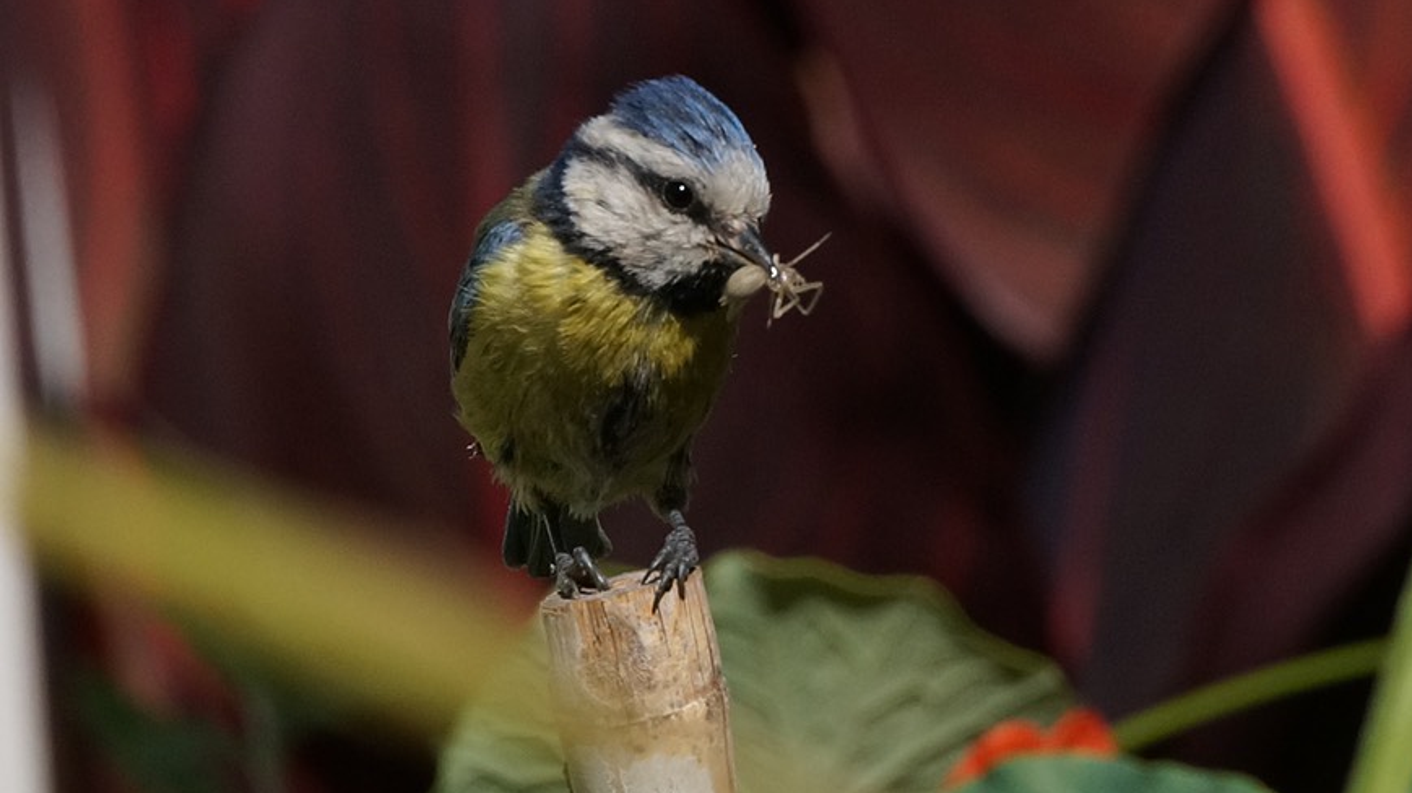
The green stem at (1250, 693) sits 51.4 cm from the camera.
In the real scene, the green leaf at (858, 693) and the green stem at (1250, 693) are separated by 9.0 cm, point to point.
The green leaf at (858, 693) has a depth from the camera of 46.8 cm.
